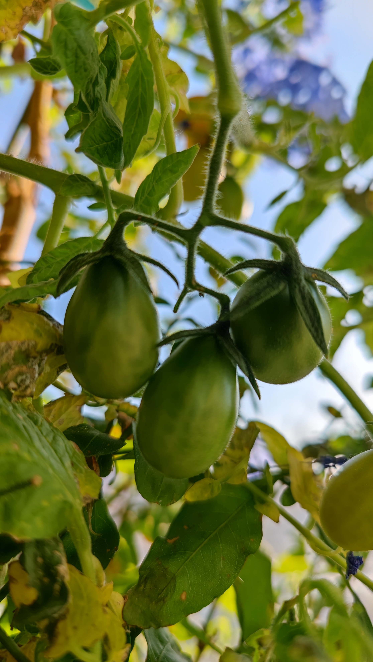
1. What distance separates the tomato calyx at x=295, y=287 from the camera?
8.4 in.
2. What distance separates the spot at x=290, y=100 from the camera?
22.2 in.
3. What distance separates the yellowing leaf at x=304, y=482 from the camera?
11.6 in.
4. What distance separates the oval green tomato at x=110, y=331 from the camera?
8.6 in.
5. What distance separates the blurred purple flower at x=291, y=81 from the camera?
22.7 in.
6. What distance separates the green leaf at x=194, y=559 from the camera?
10.5 in.
